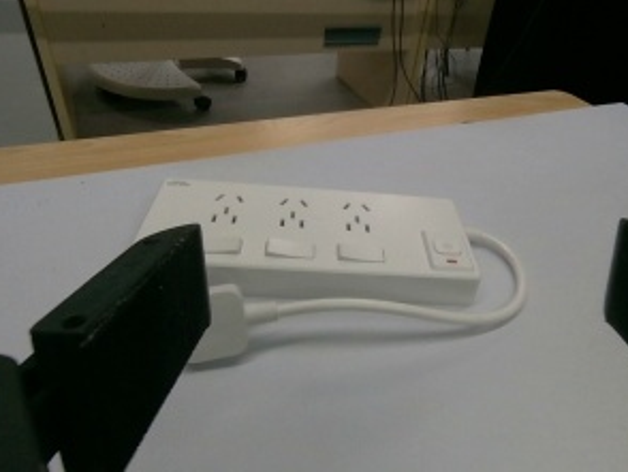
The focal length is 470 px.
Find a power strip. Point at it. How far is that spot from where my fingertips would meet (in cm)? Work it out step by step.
Where the fingertips would meet: pixel (398, 246), depth: about 11.4 cm
Power strip: pixel (304, 242), depth: about 29.1 cm
Ahead = object depth - fingertip depth = 29.1 - 11.4 = 17.7 cm
Right of the fingertips: about -4.4 cm
Down from the fingertips: about 0.9 cm
Distance = sqrt(ahead^2 + right^2 + down^2) = sqrt(17.7^2 + (-4.4)^2 + 0.9^2) = 18.3 cm
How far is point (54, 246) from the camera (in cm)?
29.6
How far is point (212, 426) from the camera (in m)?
0.219
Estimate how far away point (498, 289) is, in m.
0.317
